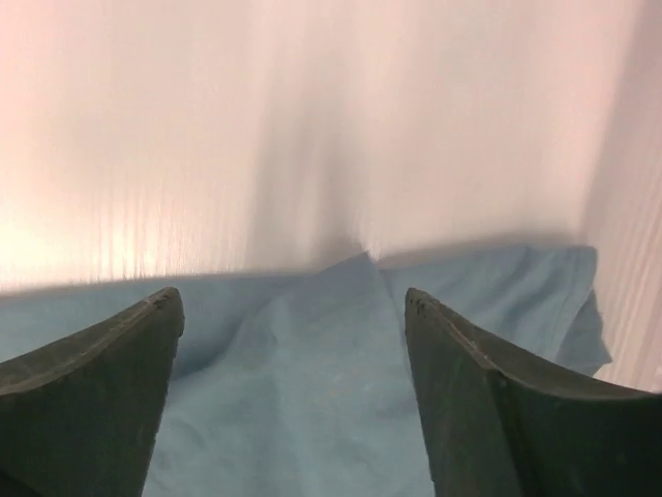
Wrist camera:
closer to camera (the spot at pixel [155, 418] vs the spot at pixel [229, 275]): spot at pixel [155, 418]
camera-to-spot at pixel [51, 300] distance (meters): 0.211
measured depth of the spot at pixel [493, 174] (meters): 0.232
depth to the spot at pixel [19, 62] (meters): 0.192
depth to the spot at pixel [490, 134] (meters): 0.229
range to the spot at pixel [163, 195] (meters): 0.211
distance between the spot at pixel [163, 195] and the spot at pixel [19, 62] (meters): 0.087
